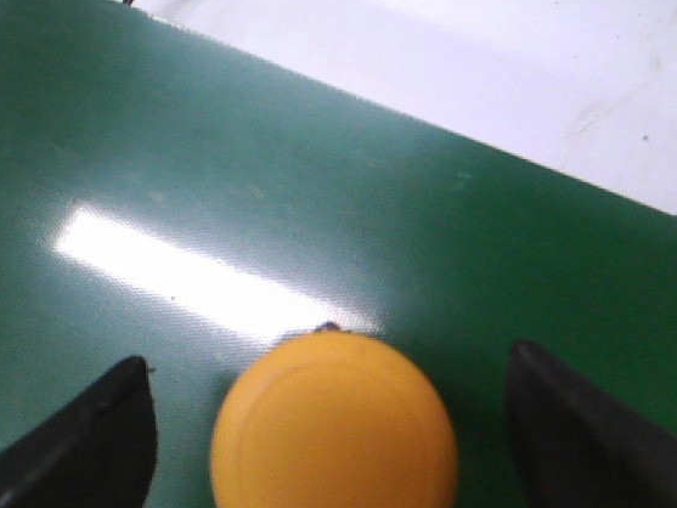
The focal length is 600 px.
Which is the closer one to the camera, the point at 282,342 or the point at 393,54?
the point at 282,342

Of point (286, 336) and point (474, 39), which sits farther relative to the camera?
point (474, 39)

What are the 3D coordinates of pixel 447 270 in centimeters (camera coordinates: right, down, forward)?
(3.1, 0.5, 17.1)

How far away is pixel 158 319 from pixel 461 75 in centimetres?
16.7

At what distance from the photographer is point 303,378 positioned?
4.73 inches

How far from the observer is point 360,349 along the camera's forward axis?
123mm

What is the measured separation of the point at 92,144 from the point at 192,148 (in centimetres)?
3.0

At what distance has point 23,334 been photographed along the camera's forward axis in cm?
16.8

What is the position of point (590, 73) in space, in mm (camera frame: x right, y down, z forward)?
(108, -77, 259)

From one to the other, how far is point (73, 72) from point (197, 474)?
12.5 cm

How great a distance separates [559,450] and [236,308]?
0.10 metres

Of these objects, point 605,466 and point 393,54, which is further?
point 393,54

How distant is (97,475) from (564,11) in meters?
0.26

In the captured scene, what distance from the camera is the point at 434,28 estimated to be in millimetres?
263

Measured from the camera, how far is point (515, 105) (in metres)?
0.26

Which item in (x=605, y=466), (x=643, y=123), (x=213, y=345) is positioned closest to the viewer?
(x=605, y=466)

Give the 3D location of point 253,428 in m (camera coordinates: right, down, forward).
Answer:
(-0.017, 0.034, 0.118)

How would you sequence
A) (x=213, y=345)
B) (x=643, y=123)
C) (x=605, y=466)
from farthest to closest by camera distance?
(x=643, y=123) > (x=213, y=345) > (x=605, y=466)

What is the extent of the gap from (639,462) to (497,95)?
0.678 feet

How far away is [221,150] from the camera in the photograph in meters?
0.18

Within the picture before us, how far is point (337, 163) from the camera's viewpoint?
17.7 centimetres

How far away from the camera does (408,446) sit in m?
0.12

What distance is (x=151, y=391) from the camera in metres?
0.11
